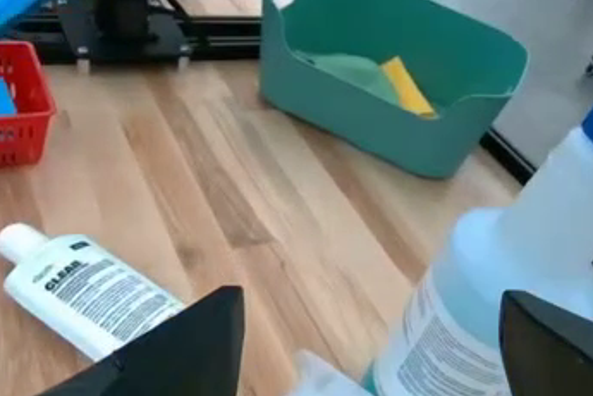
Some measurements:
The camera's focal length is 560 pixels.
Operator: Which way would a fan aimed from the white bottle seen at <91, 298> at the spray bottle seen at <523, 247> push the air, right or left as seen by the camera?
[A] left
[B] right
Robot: [B]
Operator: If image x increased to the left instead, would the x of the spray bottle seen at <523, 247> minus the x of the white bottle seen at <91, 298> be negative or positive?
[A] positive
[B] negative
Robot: [B]
